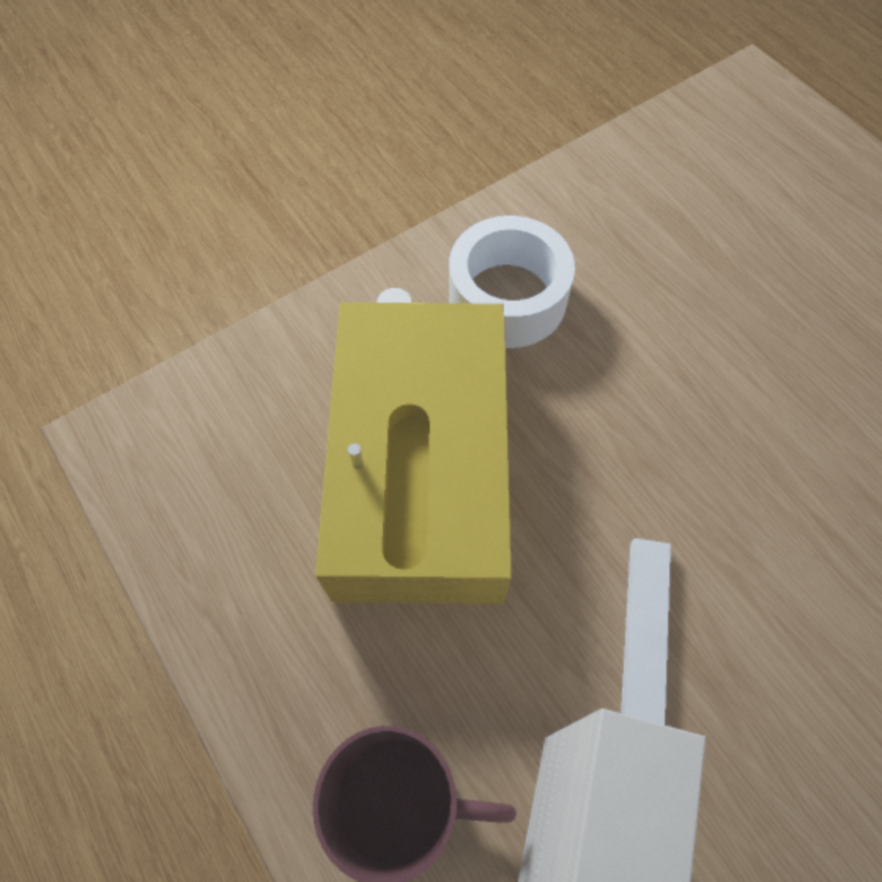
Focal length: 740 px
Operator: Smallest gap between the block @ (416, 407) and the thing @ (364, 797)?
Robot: 9.2 cm
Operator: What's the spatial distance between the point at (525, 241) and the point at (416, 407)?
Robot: 20.9 cm
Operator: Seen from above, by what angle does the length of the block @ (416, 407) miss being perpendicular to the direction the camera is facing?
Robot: 89°
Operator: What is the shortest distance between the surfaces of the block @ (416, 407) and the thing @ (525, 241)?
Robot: 0.7 cm
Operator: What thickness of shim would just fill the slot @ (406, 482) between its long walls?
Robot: 3.0 cm
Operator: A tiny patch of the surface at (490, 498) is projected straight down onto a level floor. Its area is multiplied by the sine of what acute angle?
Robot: 90°
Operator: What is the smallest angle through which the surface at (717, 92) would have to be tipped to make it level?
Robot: 0°
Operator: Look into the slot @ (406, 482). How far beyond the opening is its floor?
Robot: 2.1 cm
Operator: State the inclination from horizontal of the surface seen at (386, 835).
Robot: 0°
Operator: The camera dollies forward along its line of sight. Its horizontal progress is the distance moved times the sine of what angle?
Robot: 25°
